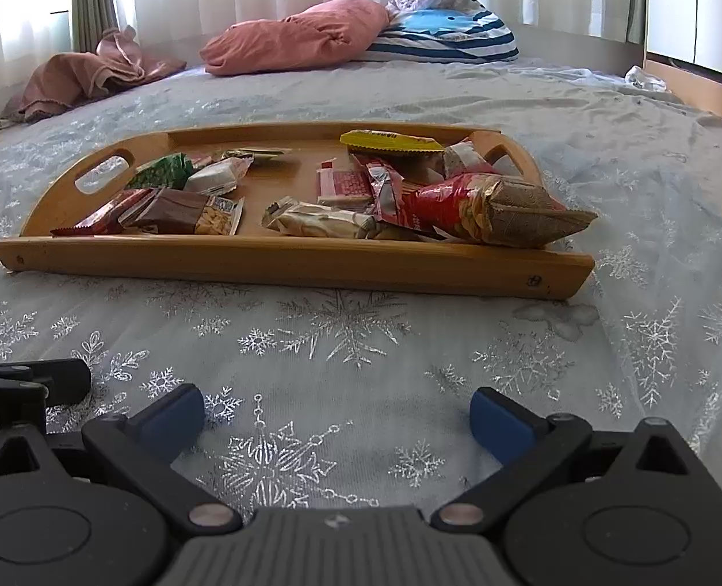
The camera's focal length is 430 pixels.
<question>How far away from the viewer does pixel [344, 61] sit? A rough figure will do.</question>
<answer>About 41 in.</answer>
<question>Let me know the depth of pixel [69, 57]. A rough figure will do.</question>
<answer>About 38 in.</answer>
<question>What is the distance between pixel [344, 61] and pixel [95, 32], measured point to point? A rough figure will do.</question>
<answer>Straight line: 46 in.</answer>
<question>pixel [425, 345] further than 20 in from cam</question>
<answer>no</answer>
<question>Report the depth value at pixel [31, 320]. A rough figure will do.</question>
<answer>It's 7 in away.</answer>
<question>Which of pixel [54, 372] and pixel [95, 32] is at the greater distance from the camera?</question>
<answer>Pixel [95, 32] is the farther one.</answer>
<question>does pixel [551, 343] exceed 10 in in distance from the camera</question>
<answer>no</answer>
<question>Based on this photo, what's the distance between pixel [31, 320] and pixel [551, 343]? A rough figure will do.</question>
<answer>Straight line: 11 in.</answer>
